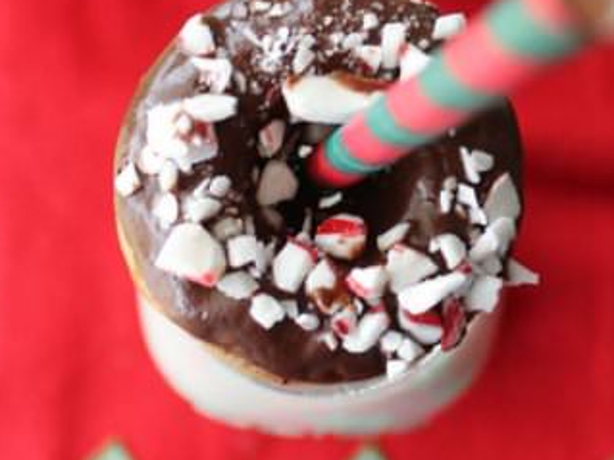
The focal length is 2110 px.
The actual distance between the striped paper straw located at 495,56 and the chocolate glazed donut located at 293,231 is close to 12.1 centimeters.
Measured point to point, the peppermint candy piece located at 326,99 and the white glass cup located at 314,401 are 8.2 centimeters apart.
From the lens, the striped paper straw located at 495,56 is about 31.2 centimeters away.
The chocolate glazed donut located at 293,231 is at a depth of 42.6 centimeters.
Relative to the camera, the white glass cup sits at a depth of 46.0 centimeters.
